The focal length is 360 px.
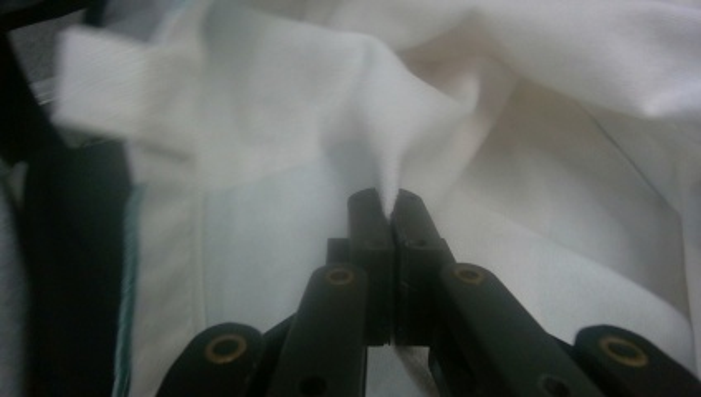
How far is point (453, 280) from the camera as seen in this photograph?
73mm

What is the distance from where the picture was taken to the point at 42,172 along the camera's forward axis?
11.46 inches

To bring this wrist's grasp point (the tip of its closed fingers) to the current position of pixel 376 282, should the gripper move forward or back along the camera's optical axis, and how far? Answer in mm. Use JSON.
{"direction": "back", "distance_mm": 27}

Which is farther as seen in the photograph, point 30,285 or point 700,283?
point 30,285

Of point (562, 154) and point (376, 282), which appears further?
point (562, 154)

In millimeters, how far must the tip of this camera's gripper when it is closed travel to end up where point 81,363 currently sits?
226

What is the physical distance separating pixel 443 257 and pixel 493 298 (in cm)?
1.7

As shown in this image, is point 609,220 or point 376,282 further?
point 609,220

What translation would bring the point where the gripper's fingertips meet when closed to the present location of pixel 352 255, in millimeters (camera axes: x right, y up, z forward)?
(-8, -7, -28)

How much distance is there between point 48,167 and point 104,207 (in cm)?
7.1

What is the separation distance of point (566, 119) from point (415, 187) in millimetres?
88

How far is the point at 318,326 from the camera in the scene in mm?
61

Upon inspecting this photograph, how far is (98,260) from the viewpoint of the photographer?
10.11 inches

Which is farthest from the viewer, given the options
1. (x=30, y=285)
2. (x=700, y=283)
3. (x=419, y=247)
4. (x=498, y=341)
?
(x=30, y=285)

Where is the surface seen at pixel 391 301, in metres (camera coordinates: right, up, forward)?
(0.010, -0.025, 0.086)

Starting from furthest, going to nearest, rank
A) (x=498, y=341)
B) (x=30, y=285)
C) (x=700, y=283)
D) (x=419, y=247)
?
(x=30, y=285)
(x=700, y=283)
(x=419, y=247)
(x=498, y=341)

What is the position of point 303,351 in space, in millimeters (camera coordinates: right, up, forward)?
(-7, -24, 56)

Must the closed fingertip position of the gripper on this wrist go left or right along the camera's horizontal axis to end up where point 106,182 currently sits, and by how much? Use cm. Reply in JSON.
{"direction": "left", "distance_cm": 20.5}

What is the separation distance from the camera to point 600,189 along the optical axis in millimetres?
172

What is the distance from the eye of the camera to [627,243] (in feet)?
0.552

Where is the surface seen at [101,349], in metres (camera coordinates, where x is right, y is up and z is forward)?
(-0.160, -0.098, 0.230)

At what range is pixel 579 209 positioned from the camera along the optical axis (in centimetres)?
17.2

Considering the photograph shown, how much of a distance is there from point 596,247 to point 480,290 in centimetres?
13.5

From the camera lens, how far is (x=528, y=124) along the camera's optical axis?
0.180m

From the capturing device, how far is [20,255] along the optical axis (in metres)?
0.234

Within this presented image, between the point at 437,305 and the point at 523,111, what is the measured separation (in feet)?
0.463

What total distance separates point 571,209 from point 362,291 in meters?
0.146
